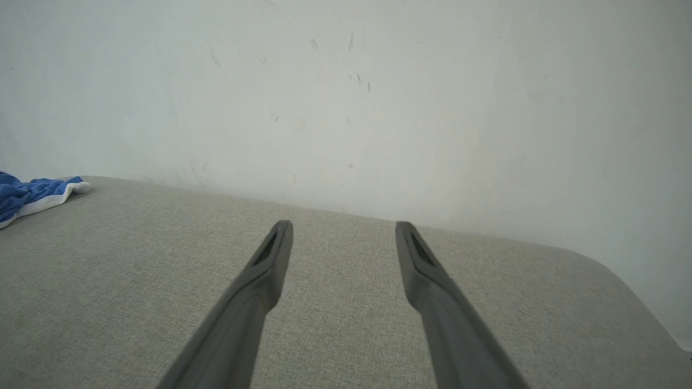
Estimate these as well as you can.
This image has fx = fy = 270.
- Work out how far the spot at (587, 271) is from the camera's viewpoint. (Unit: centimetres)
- 37.7 cm
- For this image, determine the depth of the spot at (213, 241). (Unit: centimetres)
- 36.6 cm
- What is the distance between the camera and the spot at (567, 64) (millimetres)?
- 390 mm
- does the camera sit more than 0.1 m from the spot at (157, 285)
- yes
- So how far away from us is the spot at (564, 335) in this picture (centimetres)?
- 27.0 cm
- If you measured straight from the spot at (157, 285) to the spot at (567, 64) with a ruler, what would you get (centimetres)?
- 62.2 cm
